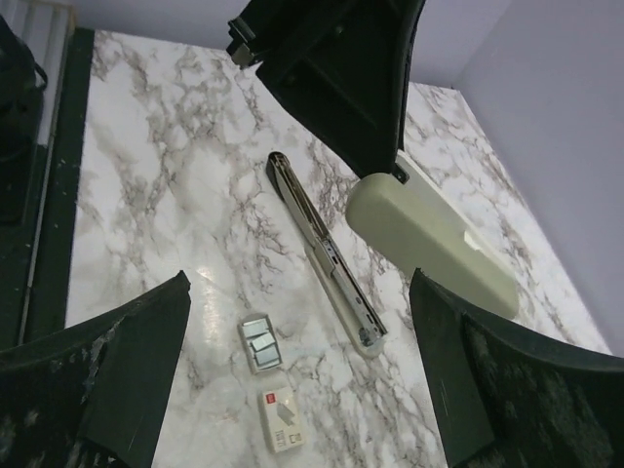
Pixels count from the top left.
**Question:** What is the distance that the fingertips are from the small cream staple box at (x=278, y=405), in meters?
**Answer:** 0.253m.

